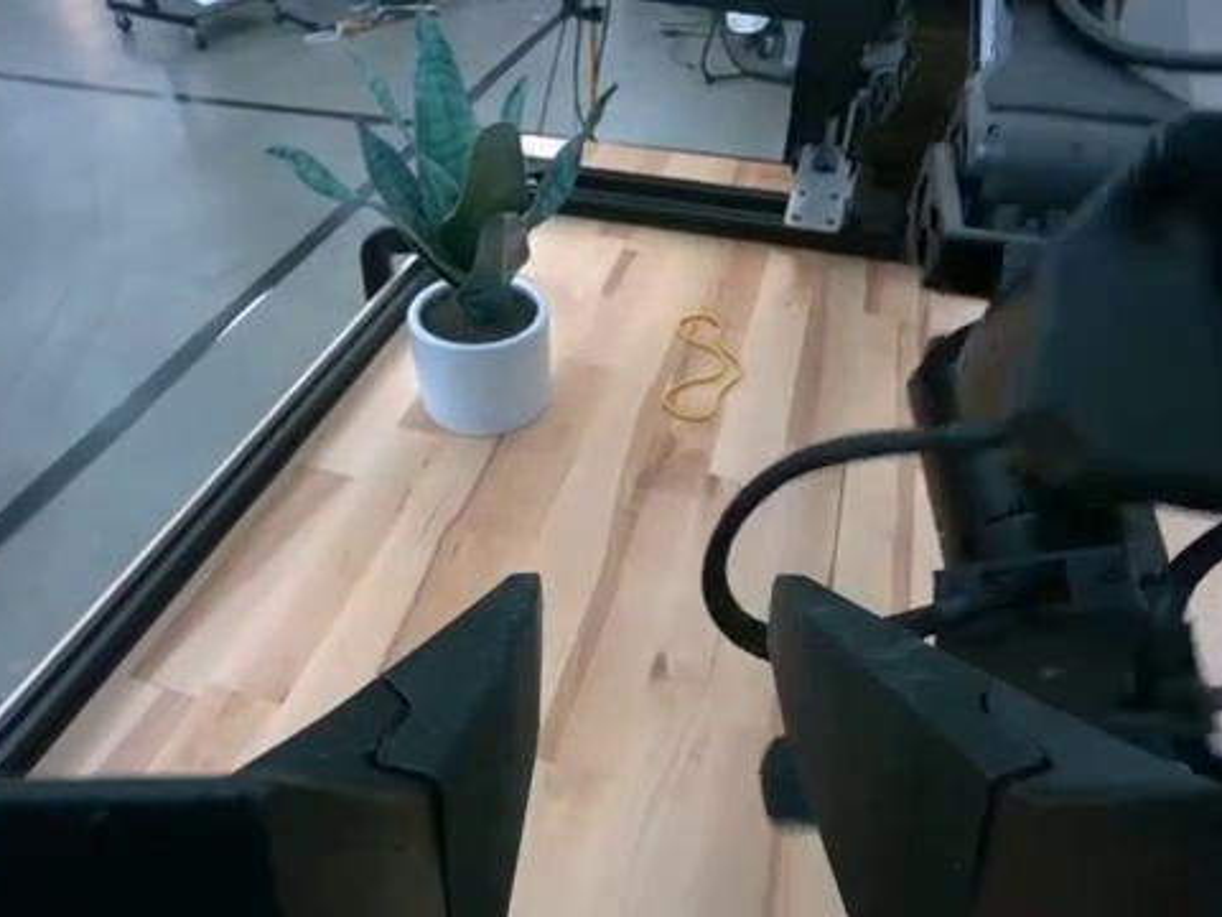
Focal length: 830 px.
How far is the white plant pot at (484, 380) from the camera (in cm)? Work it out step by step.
Physical size ≈ 7.9 cm
Edges: (415, 362), (547, 354)
Size in pixels = √((547 - 415)² + (362 - 354)²) = 132 px
Depth = focal length · physical size / size in pixels = 830 · 7.9 / 132 = 49.7 cm
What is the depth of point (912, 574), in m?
0.426
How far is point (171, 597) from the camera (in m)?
0.431
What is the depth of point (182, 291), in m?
2.112
